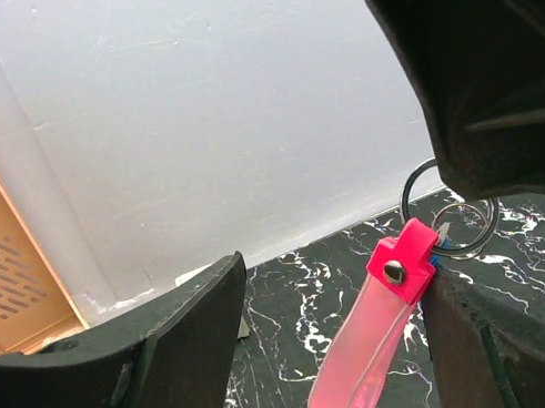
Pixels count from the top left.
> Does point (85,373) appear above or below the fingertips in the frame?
Below.
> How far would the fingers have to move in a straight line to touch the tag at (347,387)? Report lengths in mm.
41 millimetres.
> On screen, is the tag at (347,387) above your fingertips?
No.
